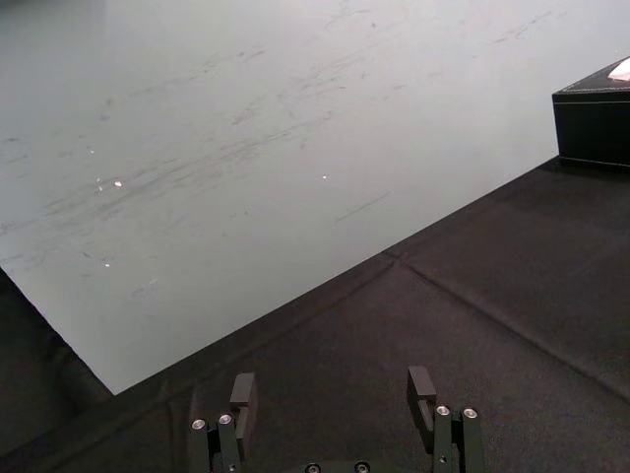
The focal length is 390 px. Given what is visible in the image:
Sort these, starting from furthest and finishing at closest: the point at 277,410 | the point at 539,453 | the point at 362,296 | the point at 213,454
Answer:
the point at 362,296
the point at 277,410
the point at 539,453
the point at 213,454

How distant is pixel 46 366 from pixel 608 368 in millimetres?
694

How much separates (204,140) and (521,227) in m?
0.472

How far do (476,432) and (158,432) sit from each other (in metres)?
0.411

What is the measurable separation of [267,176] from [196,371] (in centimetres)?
32.3

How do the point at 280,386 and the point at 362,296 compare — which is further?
the point at 362,296

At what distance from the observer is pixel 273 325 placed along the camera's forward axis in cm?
52.3

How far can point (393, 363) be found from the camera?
378mm

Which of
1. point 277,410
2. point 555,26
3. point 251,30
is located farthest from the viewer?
point 555,26

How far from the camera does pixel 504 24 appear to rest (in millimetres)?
707

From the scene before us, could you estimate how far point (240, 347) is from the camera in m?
0.510

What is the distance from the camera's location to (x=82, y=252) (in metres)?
0.615

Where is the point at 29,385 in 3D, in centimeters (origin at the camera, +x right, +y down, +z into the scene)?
(-42.5, 21.9, 56.9)

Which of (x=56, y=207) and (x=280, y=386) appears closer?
(x=280, y=386)

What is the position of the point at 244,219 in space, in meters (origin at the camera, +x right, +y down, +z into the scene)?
(-0.126, -0.030, 0.669)

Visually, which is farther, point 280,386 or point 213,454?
point 280,386

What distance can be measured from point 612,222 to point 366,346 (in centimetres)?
28.5

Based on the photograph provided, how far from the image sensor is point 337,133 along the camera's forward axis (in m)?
0.674

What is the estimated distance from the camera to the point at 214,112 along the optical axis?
0.609m

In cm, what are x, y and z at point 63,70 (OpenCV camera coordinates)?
(-36.7, -23.9, 55.6)

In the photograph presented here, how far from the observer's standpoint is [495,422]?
10.73 inches

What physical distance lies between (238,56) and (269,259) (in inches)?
13.25

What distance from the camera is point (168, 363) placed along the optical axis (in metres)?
0.697
